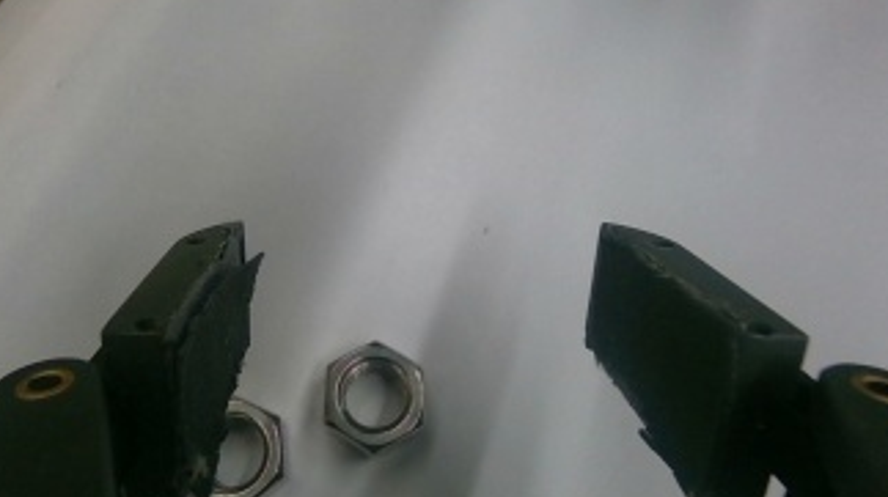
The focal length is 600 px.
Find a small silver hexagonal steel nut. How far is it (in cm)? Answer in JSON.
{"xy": [375, 358], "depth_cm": 12.6}
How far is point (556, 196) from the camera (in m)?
0.154
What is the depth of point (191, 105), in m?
0.165
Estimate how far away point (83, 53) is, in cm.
17.3
